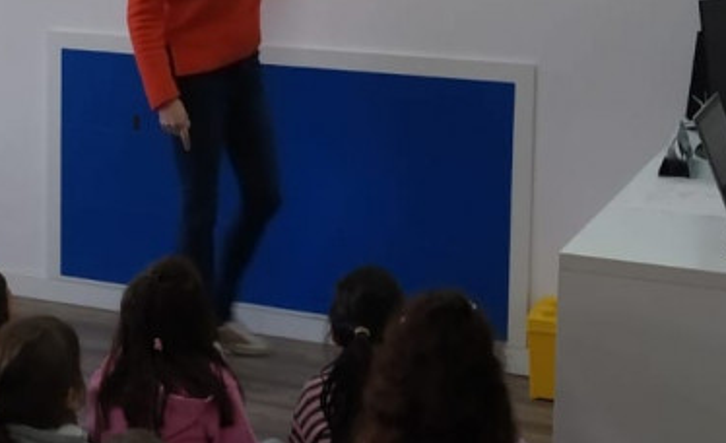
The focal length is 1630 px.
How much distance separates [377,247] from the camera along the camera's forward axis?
4.78 metres

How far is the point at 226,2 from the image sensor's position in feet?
14.9

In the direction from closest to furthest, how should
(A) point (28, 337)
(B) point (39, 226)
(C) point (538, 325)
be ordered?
(A) point (28, 337) < (C) point (538, 325) < (B) point (39, 226)

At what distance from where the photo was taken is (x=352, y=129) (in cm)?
477

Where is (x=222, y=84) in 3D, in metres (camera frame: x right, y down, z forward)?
(-0.40, -0.39, 4.59)

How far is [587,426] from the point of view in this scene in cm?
284

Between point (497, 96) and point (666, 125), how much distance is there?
0.47 meters

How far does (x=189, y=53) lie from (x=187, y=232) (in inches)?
20.6

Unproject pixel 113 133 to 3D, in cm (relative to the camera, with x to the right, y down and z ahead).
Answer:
(-78, -28, 507)

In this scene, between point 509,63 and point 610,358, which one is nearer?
point 610,358

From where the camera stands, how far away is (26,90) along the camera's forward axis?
205 inches

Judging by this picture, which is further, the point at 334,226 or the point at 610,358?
the point at 334,226

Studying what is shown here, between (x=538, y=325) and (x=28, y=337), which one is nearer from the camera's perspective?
(x=28, y=337)

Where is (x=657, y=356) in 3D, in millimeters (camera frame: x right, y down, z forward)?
(496, 228, 2788)

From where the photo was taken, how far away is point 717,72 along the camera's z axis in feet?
12.0

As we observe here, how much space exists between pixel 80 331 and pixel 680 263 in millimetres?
2609

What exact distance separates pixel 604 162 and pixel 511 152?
0.26m

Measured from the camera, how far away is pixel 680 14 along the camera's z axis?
14.4 ft

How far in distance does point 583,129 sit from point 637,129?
0.49 ft

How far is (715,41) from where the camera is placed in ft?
12.0

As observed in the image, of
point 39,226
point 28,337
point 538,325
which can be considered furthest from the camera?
point 39,226

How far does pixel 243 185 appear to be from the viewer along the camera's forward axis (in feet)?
15.5

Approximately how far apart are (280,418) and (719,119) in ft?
5.02
